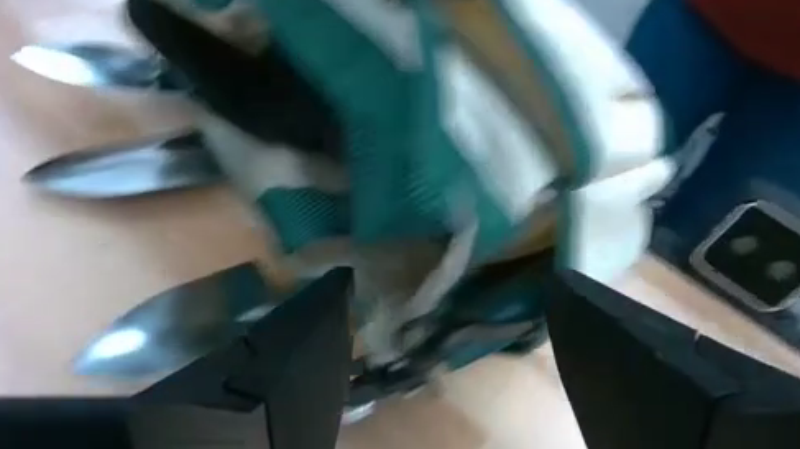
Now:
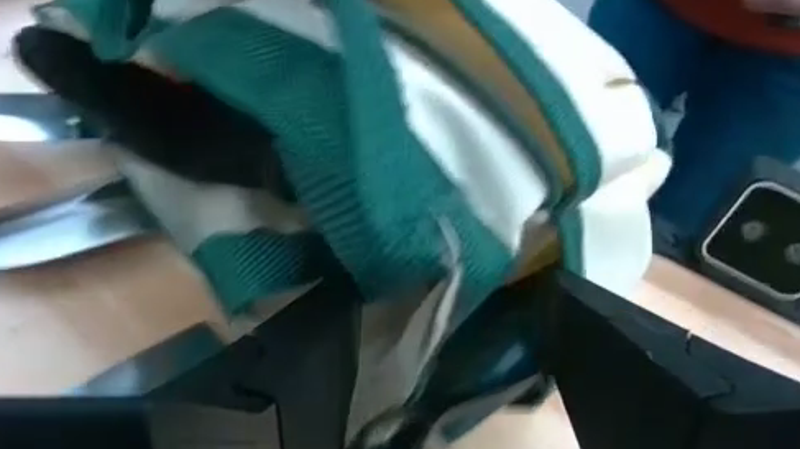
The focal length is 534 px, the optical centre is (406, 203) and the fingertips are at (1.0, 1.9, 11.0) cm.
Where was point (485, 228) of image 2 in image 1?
[496, 197]
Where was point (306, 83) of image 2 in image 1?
[371, 61]
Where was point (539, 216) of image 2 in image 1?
[545, 192]
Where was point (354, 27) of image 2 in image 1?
[417, 20]
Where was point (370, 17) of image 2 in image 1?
[430, 13]
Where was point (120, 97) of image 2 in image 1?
[207, 57]
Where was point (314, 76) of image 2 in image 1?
[379, 56]
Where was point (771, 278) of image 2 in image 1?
[755, 290]
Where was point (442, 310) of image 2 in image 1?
[450, 258]
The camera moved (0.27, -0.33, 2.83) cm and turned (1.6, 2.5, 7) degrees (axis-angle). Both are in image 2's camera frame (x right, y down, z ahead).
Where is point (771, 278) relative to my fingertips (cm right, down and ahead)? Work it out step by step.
In image 1: (755, 290)
Lens distortion: small
Without the rotation = (755, 290) rotated by (-1.6, -2.5, -7) degrees = (733, 262)
Shift in x = 733 - 771 = -38 px
Pixels from centre = 733 - 406 = 327 px
Depth = (focal length * move right - pixels from centre * move ahead) / shift = (534 * 0.27 - 327 * 2.83) / (-38) = (144.18 - 925.41) / (-38) = -781.23 / (-38) = 20.6 cm
Right of the camera ~ 14.3 cm
Down from the camera ~ 3.0 cm
Offset = (right, down, depth) - fingertips = (14.3, 3.0, 20.6) - (1.0, 1.9, 11.0) = (13.3, 1.1, 9.6) cm
Between the fingers? no
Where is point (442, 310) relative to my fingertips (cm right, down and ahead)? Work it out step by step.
In image 1: (450, 258)
Lens distortion: small
Without the rotation = (450, 258) rotated by (-1.6, -2.5, -7) degrees = (434, 269)
Shift in y = 269 - 310 = -41 px
Pixels from centre = 269 - 203 = 66 px
Depth = (focal length * move down - pixels from centre * move ahead) / shift = (534 * (-0.33) - 66 * 2.83) / (-41) = (-176.22 - 186.78) / (-41) = -363 / (-41) = 8.9 cm
Right of the camera = (x - centre x) * depth / focal length = (442 - 406) * 8.9 / 534 = 0.6 cm
Down from the camera = (y - centre y) * depth / focal length = (310 - 203) * 8.9 / 534 = 1.8 cm
Offset = (right, down, depth) - fingertips = (0.6, 1.8, 8.9) - (1.0, 1.9, 11.0) = (-0.4, -0.1, -2.1) cm
Between the fingers? yes
